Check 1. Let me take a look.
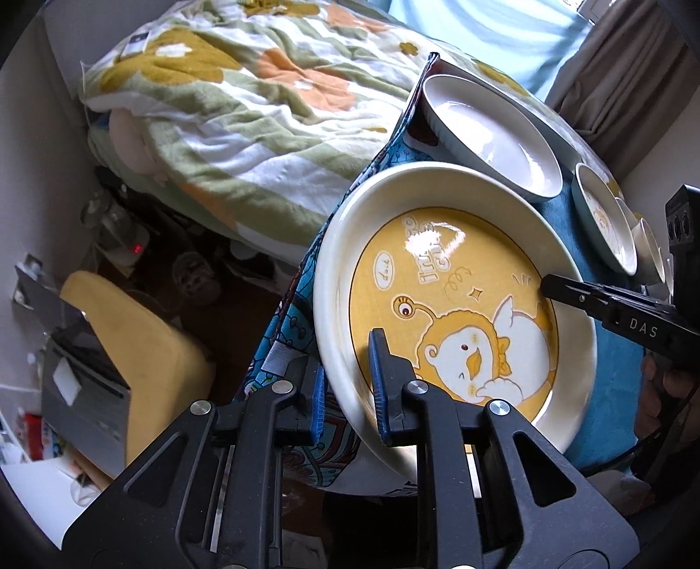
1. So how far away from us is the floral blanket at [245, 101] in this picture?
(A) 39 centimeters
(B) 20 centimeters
(A)
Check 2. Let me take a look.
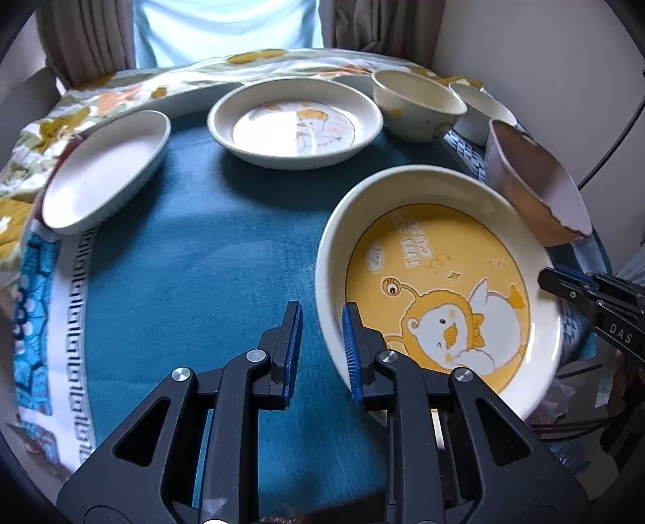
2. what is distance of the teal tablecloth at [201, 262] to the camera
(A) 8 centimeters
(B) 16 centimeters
(B)
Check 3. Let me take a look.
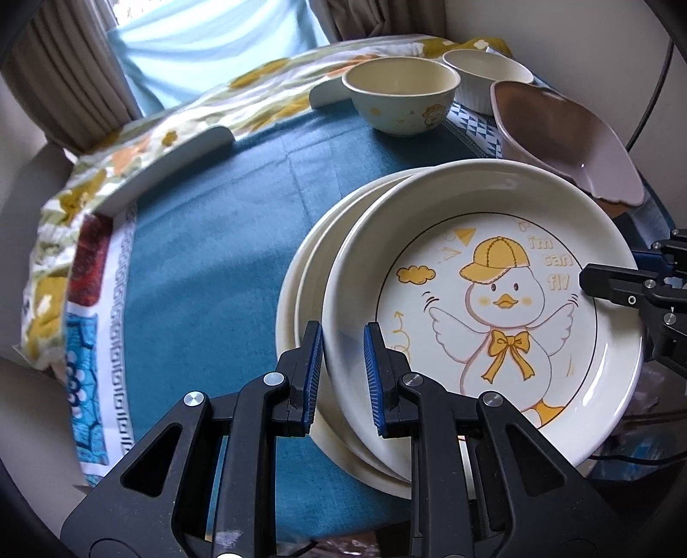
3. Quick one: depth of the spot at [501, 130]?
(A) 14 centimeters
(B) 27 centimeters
(A)
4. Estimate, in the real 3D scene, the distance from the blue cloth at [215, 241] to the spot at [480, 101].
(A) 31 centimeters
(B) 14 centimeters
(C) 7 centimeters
(A)
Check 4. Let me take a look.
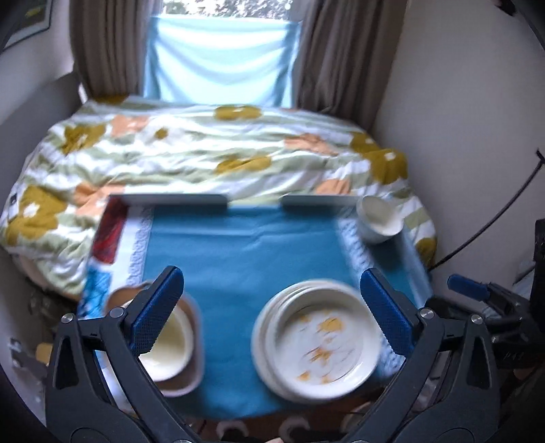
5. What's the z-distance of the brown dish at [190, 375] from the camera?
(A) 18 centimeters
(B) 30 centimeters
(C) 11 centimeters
(A)
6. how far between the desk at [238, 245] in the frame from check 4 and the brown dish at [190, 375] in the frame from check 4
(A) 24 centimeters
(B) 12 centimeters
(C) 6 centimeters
(A)
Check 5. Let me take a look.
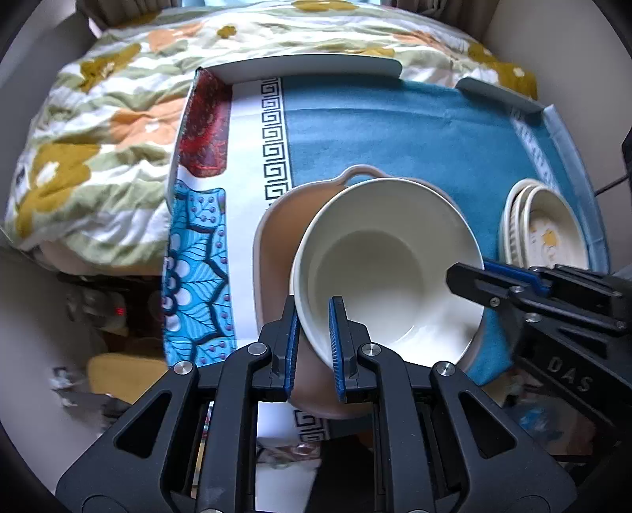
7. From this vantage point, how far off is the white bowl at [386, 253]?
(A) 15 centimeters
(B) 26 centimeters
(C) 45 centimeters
(A)
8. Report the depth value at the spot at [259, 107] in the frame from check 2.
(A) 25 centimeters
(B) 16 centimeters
(A)
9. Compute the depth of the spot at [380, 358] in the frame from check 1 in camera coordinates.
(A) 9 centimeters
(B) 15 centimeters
(A)
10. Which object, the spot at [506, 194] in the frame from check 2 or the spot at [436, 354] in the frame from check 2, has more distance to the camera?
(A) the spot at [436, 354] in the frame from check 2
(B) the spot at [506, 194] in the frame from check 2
(B)
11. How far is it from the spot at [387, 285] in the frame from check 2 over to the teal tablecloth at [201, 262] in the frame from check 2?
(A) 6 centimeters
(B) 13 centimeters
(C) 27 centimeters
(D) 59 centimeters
(B)
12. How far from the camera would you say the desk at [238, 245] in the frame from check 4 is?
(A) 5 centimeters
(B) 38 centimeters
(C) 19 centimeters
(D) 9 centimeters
(B)
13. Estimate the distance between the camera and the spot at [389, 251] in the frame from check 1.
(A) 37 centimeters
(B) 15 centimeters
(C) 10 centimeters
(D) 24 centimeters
(B)
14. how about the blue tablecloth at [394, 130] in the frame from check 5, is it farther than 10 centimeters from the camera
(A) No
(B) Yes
(B)
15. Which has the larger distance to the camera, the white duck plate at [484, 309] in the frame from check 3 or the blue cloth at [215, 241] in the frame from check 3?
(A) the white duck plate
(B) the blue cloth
(B)
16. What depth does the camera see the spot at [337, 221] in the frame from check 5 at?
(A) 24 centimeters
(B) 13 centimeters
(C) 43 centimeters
(B)
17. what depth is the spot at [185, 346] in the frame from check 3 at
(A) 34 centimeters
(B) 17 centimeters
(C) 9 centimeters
(B)
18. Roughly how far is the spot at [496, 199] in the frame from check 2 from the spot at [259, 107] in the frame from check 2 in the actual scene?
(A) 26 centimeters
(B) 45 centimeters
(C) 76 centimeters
(A)
